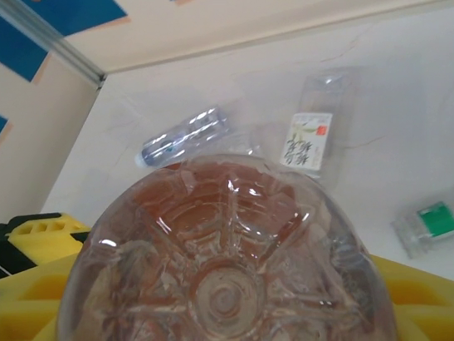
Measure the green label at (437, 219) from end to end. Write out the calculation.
Real size ≈ 2.7 cm
Endpoints: (426, 227), (451, 211)
Size in the image = √((451 − 426)² + (227 − 211)²) = 30 px
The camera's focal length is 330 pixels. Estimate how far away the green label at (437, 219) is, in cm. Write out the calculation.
Depth = focal length × real size / size in the image = 330 × 2.7 / 30 = 29.7 cm
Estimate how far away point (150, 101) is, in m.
0.731
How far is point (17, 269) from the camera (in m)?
0.249
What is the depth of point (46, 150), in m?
0.831
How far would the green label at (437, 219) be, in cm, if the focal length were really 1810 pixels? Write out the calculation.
Depth = focal length × real size / size in the image = 1810 × 2.7 / 30 = 162.9 cm
